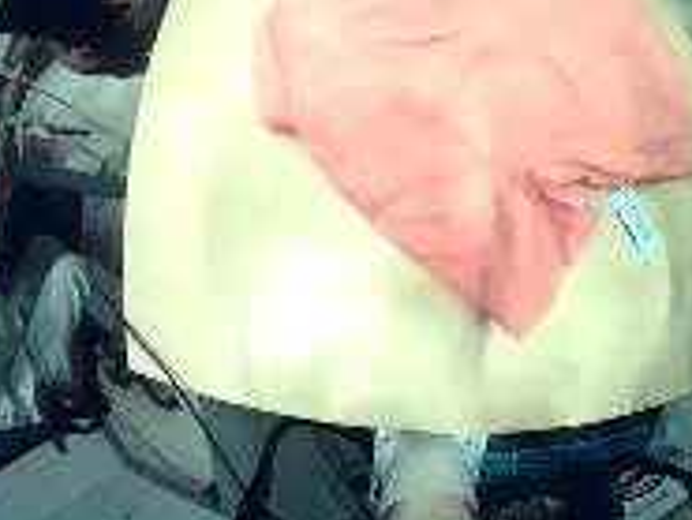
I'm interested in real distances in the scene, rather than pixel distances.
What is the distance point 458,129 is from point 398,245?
4.88 inches

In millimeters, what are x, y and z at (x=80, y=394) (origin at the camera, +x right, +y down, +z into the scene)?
(-954, 506, 683)

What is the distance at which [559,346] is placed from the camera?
23.9cm

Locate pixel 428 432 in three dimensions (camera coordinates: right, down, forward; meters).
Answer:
(0.091, 0.184, 0.267)

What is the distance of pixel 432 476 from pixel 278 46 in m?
0.478

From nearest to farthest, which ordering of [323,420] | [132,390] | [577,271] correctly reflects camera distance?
[577,271], [323,420], [132,390]

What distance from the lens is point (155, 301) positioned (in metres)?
0.322

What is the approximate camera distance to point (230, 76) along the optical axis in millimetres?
299

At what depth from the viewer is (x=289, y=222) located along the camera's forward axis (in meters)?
0.286

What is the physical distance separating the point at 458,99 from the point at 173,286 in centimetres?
38.6

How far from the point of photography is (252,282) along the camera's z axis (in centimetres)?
29.5

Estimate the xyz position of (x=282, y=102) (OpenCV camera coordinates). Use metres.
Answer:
(-0.063, -0.162, 0.257)

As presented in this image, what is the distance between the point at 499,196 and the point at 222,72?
14.21 inches

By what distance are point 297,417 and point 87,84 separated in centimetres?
267.3

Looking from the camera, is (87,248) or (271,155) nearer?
(271,155)

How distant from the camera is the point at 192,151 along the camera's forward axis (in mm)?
308

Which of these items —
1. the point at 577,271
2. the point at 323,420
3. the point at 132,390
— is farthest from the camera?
the point at 132,390

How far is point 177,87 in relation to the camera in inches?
12.39

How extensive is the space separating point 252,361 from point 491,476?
35.3 centimetres

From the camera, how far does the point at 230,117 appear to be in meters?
0.298

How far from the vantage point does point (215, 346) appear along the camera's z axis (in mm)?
305

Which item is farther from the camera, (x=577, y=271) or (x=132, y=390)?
(x=132, y=390)

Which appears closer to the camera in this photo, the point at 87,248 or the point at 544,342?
the point at 544,342
